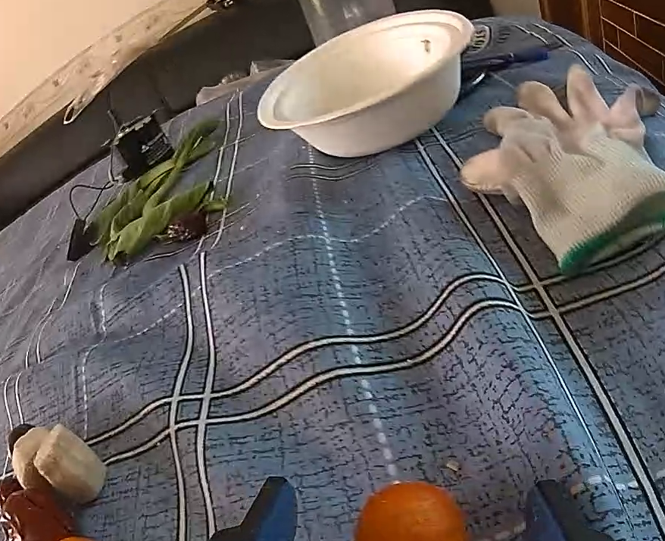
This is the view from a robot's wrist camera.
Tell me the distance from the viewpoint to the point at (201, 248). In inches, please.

Its depth is about 11.3 in.

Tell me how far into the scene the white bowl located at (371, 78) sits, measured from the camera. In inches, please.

I'd estimate 13.4 in.

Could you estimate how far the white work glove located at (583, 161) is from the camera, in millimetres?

178 mm, roughly.

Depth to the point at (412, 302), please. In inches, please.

That's 7.1 in.

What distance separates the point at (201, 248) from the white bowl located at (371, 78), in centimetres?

roughly 18.0 cm

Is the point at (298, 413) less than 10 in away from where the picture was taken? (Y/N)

Y

